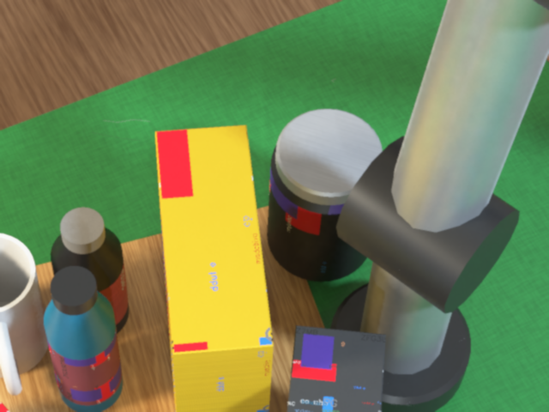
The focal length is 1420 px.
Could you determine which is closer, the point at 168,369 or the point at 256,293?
the point at 256,293

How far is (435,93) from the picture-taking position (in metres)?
0.80

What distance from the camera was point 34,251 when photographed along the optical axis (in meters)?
1.11

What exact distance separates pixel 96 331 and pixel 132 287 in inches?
5.92

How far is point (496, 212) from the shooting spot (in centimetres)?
87.3

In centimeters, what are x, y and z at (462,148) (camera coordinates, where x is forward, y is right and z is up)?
(81.0, 10.8, 3.3)

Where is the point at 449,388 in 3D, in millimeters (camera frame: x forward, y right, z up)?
(1027, 126, -132)

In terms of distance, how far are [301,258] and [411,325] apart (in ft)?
0.46

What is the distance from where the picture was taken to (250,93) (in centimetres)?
120.4

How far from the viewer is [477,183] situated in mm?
835

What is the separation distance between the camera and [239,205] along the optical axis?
0.91 metres

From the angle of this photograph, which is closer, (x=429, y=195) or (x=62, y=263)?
(x=429, y=195)

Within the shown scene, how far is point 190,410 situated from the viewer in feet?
3.02

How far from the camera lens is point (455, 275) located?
0.86 meters

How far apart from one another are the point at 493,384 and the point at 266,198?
0.23 metres

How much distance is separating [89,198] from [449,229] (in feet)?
1.24
